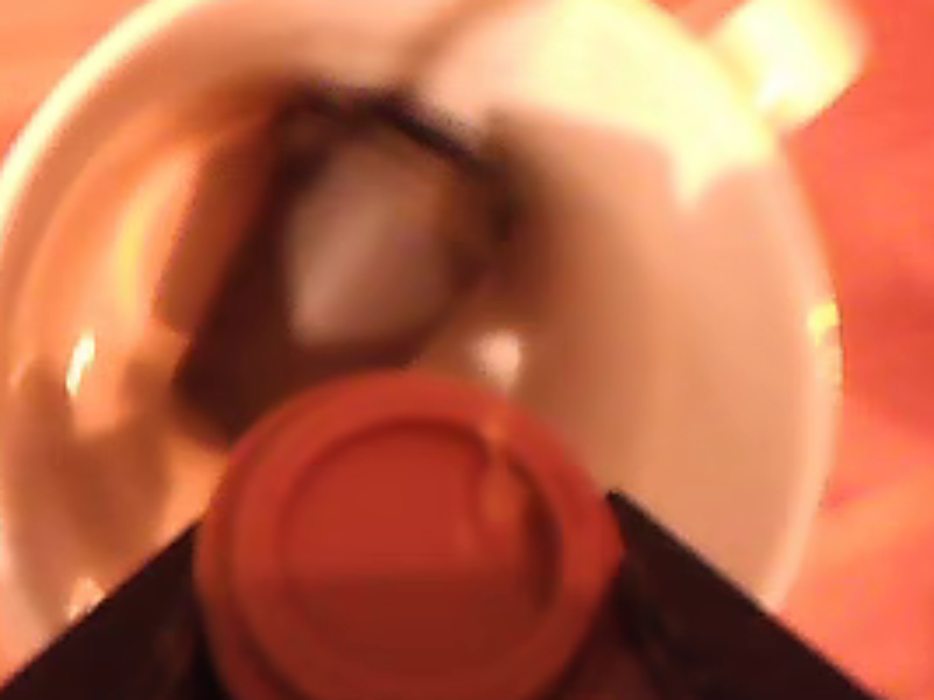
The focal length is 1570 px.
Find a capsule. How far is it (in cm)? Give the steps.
Location: (411, 579)
Opposite edges: (199, 566), (605, 612)
Apparent span = √((605 − 199)² + (612 − 566)²) = 409 px
Physical span ≈ 2.8 cm
Distance from the camera = focal length × physical span / apparent span = 1570 × 2.8 / 409 = 10.7 cm
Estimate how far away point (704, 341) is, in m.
0.162
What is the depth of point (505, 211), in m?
0.194
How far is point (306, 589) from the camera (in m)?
0.105
